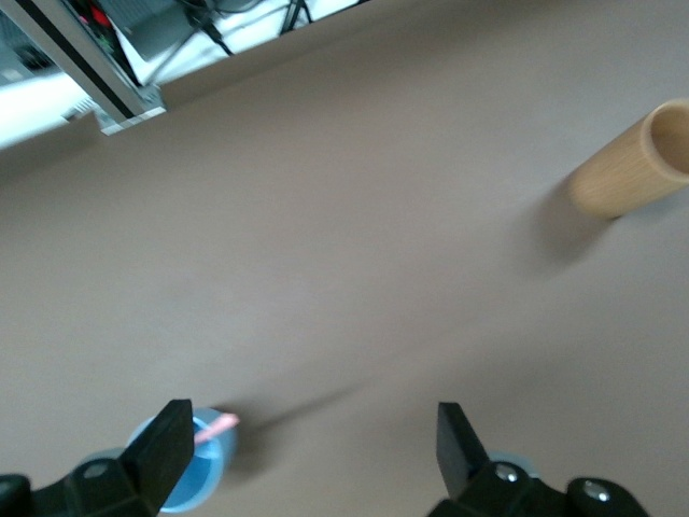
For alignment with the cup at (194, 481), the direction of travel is left.
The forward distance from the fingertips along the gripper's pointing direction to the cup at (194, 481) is 0.20 metres.
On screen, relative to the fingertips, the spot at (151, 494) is lower.
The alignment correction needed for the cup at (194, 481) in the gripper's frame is 0.13 metres left and 0.17 metres down.
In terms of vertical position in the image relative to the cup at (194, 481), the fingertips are further up.
